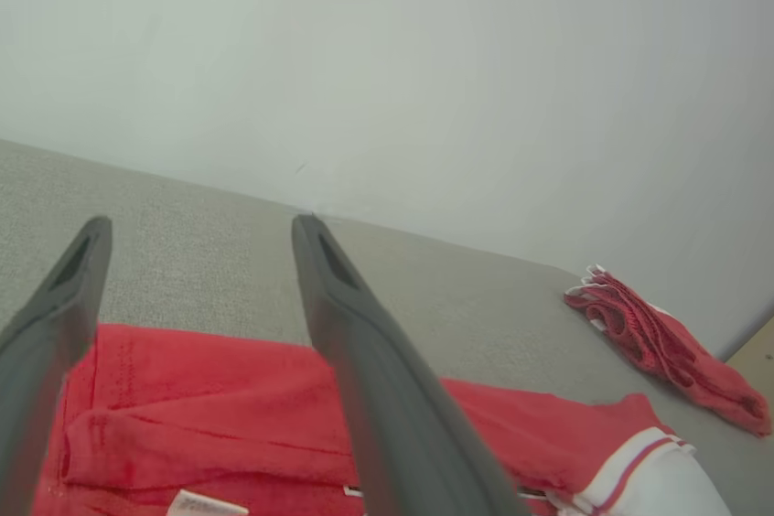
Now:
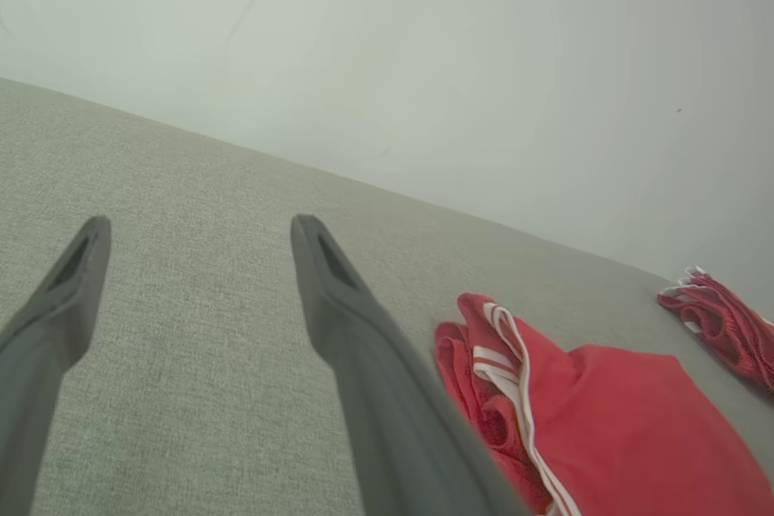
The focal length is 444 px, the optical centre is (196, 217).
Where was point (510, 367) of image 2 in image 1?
hidden
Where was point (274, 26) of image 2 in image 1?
[185, 41]
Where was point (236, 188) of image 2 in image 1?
[142, 220]
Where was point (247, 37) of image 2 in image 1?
[157, 52]
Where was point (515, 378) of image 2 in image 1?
hidden
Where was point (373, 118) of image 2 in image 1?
[290, 131]
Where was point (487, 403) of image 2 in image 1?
hidden
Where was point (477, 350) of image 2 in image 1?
hidden
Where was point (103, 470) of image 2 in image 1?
out of view
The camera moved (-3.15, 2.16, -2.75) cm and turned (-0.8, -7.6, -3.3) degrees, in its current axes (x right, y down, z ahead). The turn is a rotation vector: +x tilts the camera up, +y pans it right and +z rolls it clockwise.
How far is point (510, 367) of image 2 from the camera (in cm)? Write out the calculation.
Match in image 1: hidden, so can't triangulate
Estimated depth: about 25.1 cm
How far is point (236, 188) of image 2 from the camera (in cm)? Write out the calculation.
Match in image 1: (142, 220)
Lens distortion: small
Without the rotation = (142, 220) rotated by (0.8, 7.6, 3.3) degrees = (201, 212)
Shift in x = 201 - 236 = -35 px
Pixels from centre = 201 - 196 = 5 px
Depth = (focal length * move right - pixels from centre * move ahead) / shift = (444 * (-3.15) - 5 * (-2.75)) / (-35) = (-1398.6 - (-13.75)) / (-35) = -1384.85 / (-35) = 39.6 cm
